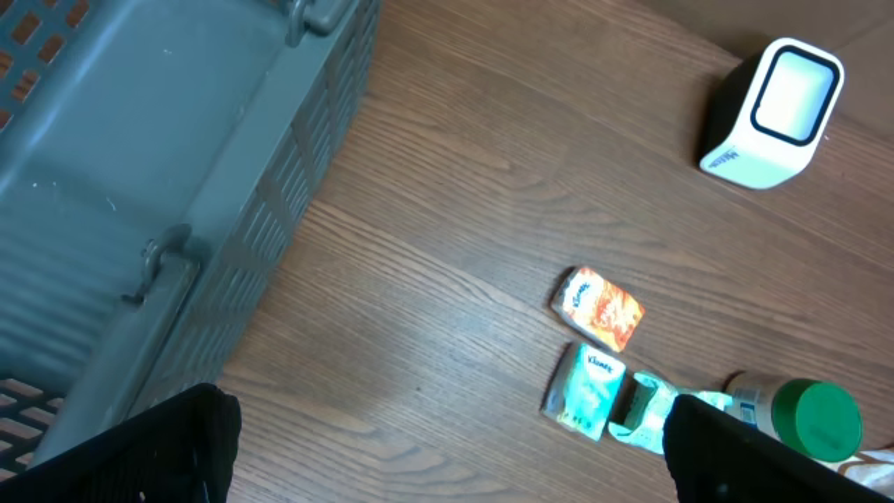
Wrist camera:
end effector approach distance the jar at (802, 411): 21 centimetres
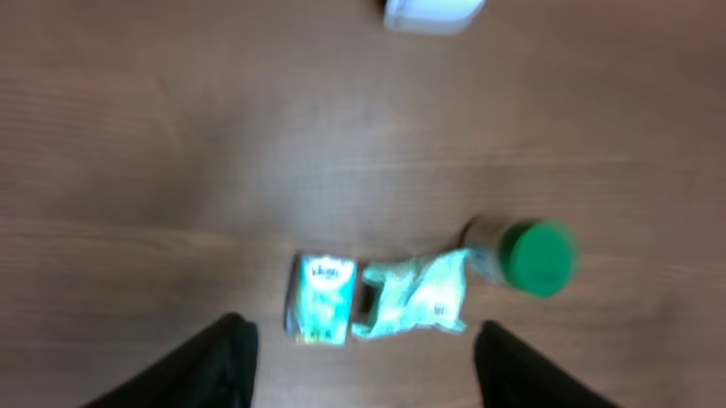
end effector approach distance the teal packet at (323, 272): 19 centimetres
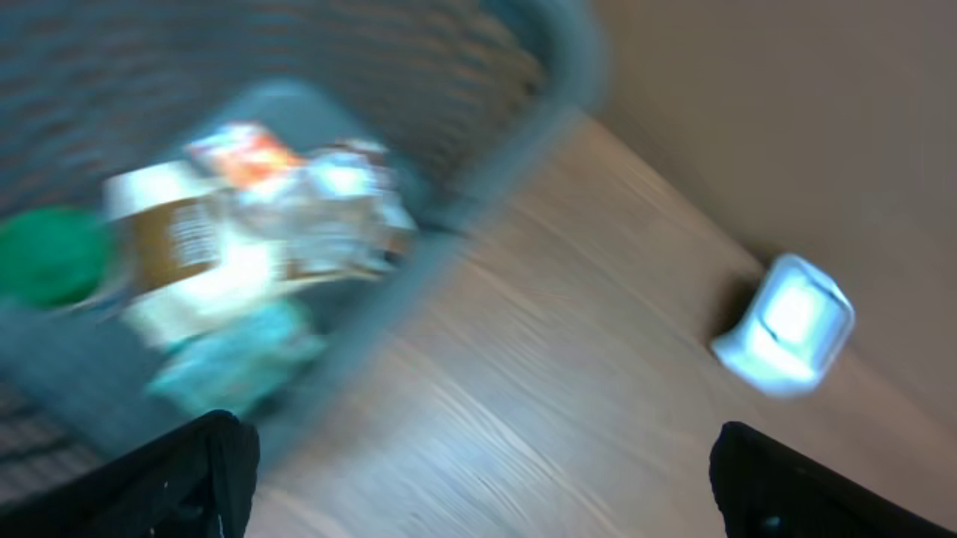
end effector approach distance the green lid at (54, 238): 23 centimetres
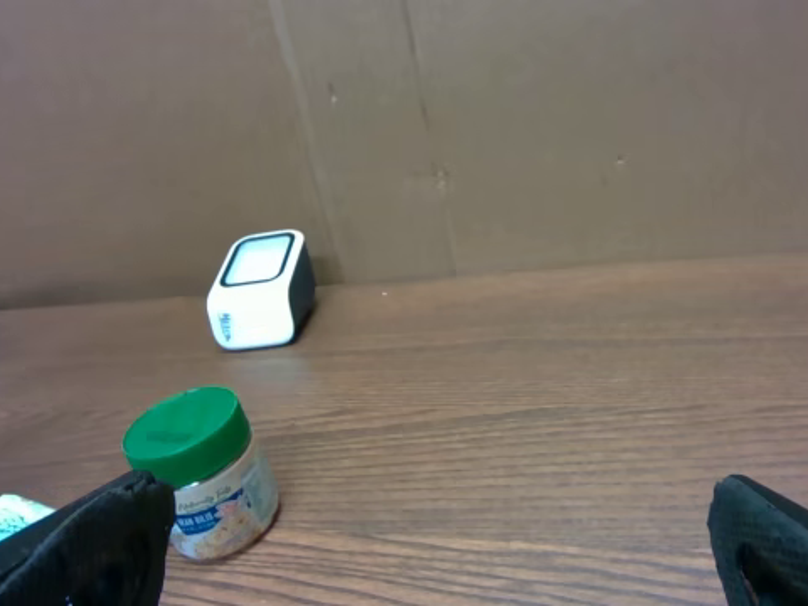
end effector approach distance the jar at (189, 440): 17 centimetres
